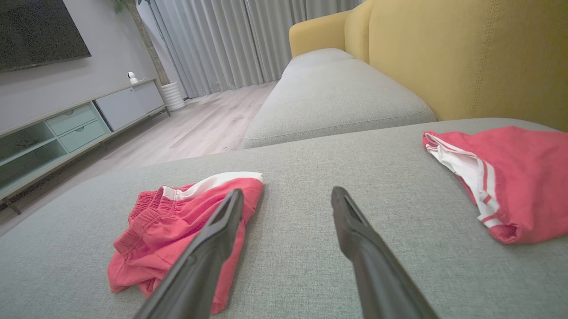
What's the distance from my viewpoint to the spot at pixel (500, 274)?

That's 6.4 in.

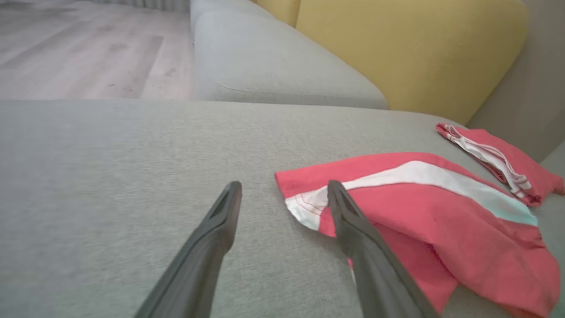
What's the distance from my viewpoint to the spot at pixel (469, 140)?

That's 15.1 in.

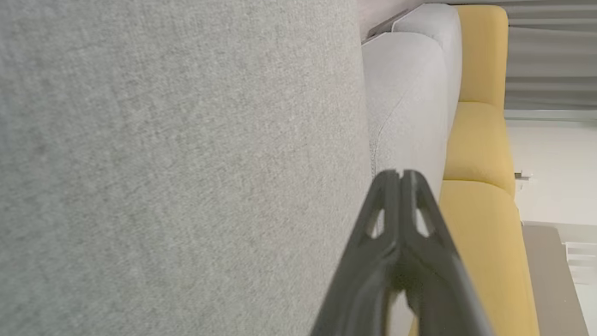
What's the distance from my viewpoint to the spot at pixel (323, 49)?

That's 11.1 in.

